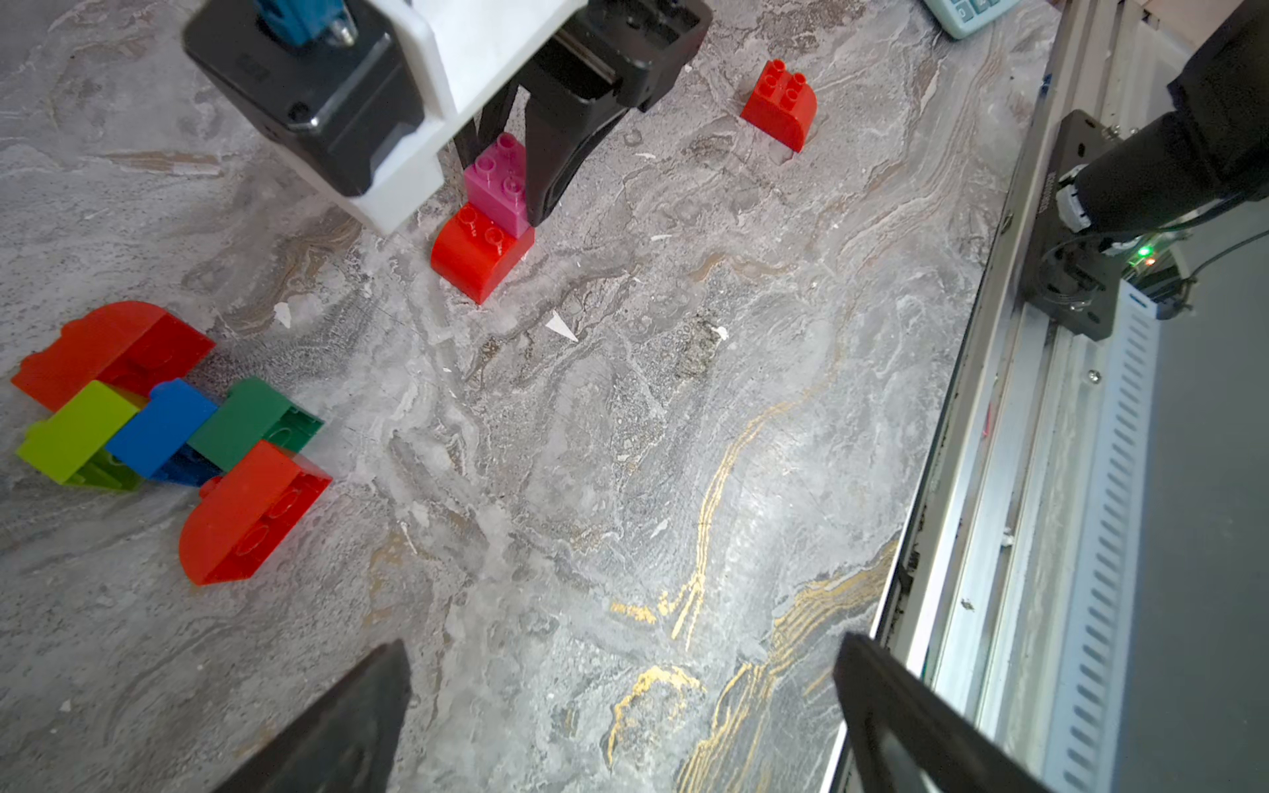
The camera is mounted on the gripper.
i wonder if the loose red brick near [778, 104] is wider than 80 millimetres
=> no
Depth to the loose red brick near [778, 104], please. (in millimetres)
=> 288
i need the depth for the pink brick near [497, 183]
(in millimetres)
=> 200
